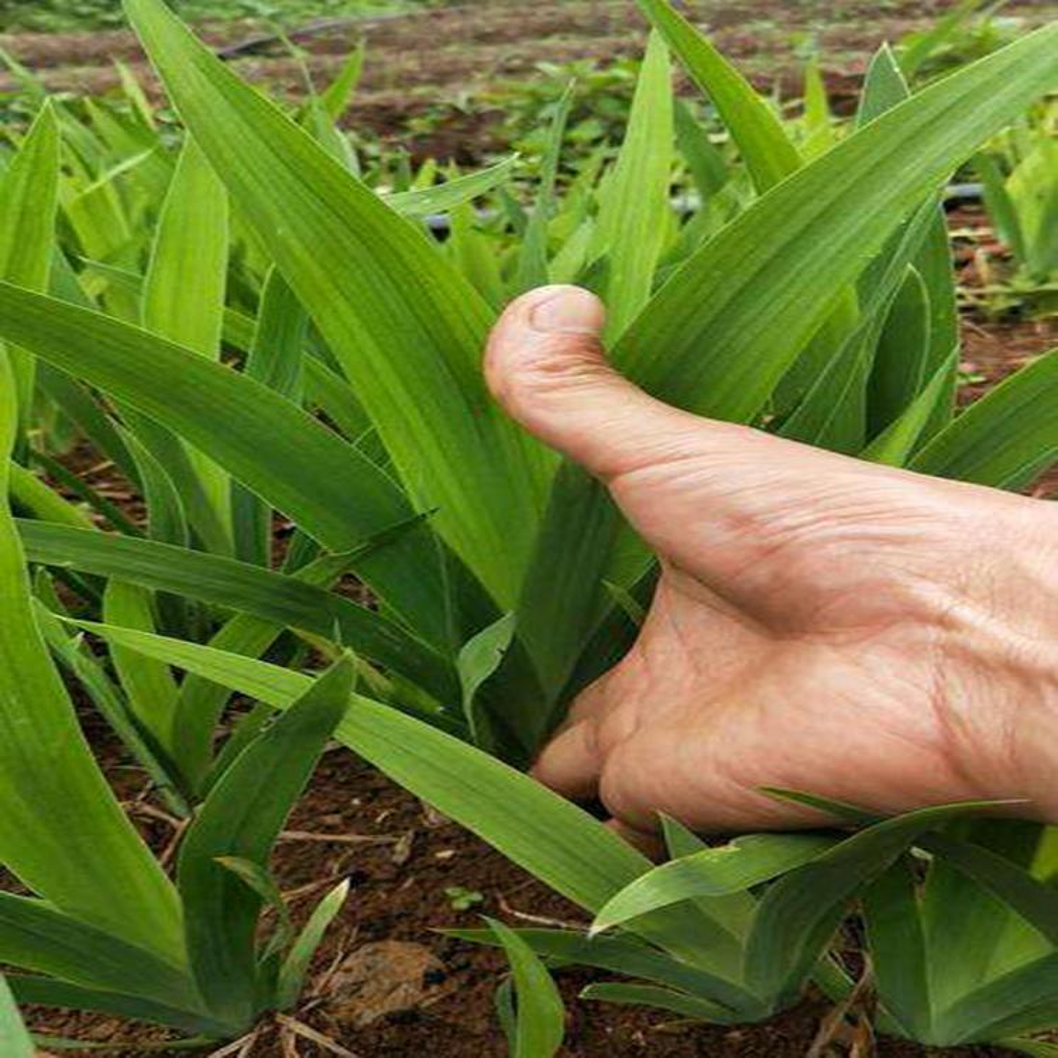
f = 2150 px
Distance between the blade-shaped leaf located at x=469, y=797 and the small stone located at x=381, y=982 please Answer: 134 millimeters.
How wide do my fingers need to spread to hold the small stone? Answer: 26 millimeters.
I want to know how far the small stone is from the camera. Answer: 748 millimeters.
